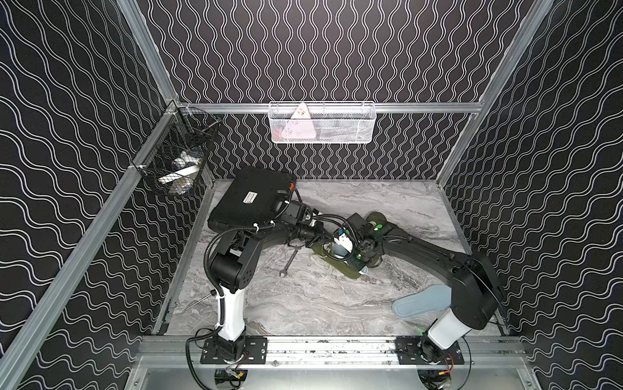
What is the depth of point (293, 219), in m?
0.81
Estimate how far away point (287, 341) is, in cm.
78.9
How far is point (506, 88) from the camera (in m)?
0.86
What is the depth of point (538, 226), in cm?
70.3
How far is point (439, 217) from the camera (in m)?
1.09
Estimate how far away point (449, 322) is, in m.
0.56
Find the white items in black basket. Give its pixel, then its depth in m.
(185, 165), 0.868 m
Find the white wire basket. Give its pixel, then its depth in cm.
(330, 122), 130.2 cm
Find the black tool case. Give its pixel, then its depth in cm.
(249, 202), 104.8 cm
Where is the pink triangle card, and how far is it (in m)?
(300, 125), 0.880 m
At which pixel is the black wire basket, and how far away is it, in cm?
(174, 155), 96.2 cm
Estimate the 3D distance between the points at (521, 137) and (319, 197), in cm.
77.3
